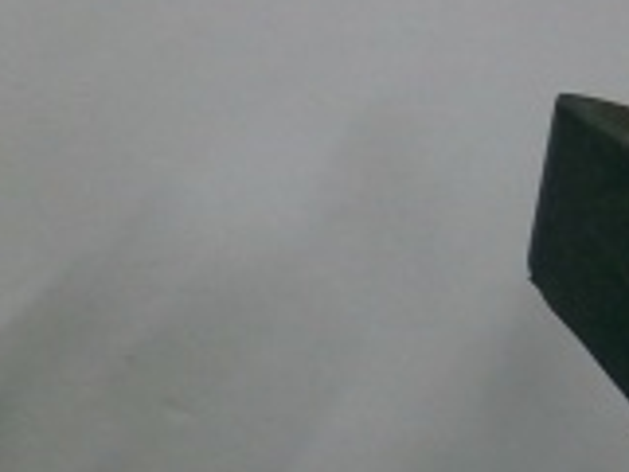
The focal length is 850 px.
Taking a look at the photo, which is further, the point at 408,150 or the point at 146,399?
the point at 408,150

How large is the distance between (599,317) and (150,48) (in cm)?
8.6

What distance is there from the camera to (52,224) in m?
0.129

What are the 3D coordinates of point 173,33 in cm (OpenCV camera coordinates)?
(-2.5, -3.6, 14.7)

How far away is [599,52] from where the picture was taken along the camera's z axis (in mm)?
159

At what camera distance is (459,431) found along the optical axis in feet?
0.415

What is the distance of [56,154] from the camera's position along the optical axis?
0.439 feet

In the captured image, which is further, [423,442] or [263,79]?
[263,79]

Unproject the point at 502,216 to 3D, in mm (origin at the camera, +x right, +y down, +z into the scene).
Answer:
(29, -3, 142)

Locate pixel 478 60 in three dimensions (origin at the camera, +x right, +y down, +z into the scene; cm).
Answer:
(2.9, -3.1, 15.4)

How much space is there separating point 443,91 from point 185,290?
5.8 cm

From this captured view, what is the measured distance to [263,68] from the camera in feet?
0.481

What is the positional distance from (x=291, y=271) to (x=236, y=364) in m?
0.017

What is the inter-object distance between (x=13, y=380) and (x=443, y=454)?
0.062 metres

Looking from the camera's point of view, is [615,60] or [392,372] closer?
[392,372]

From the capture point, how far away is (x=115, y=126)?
0.452 feet

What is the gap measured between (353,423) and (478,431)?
18mm

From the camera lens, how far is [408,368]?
0.129 meters

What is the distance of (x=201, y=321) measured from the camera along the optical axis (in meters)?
0.127

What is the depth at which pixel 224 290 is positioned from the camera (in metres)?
0.129
